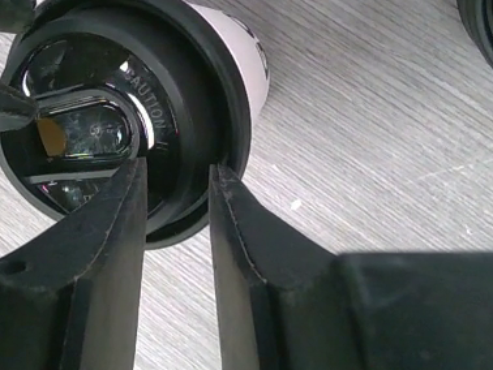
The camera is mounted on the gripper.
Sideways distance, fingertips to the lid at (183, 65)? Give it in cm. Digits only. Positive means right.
+0.2

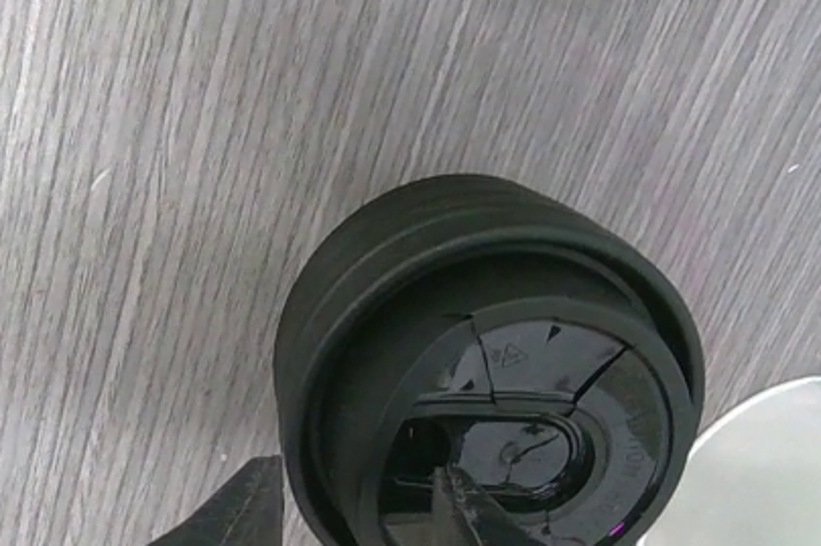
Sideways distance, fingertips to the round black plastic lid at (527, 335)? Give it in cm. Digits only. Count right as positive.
+3.1

